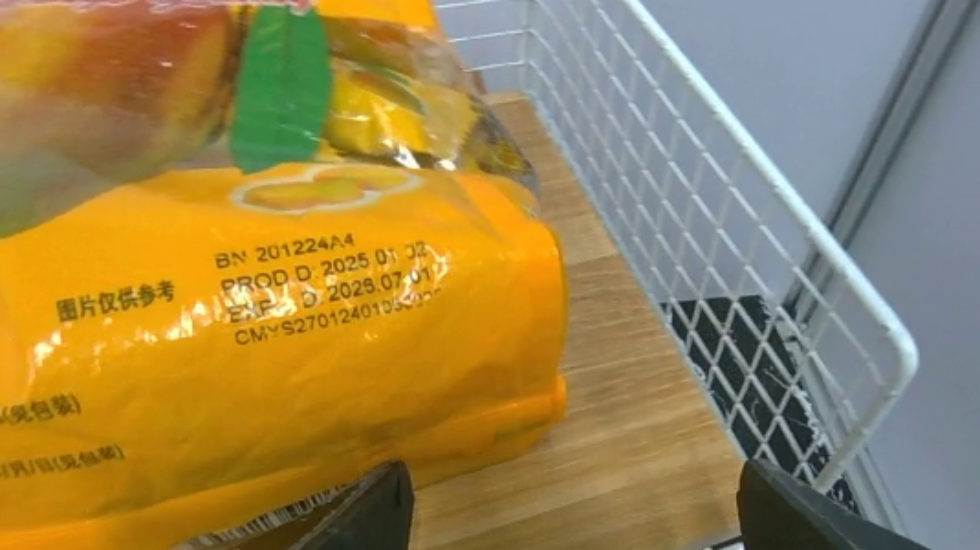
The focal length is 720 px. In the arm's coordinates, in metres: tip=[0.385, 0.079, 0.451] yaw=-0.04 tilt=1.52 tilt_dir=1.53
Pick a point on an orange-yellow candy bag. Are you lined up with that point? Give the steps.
Orange-yellow candy bag: at (217, 341)
Spot straight below the gripper: (563, 529)
Gap right in the picture ≈ -0.057 m
Gap up in the picture ≈ -0.002 m
Picture right, in the arm's axes = (cos(yaw), sin(yaw)) = (cos(-0.04), sin(-0.04)) = (0.999, -0.040)
Picture up, in the arm's axes = (-sin(yaw), cos(yaw)) = (0.040, 0.999)
Move = gap right * picture right + gap up * picture up = -0.057 * (0.999, -0.040) + (-0.002) * (0.040, 0.999) = (-0.057, 0.000) m
Target = tip + move = (0.385, 0.079) + (-0.057, 0.000) = (0.328, 0.079) m
Distance to move = sqrt((-0.057)^2 + 0.000^2) = 0.057 m
Lined up (within 0.02 m)? 0.057 >= 0.02, so no
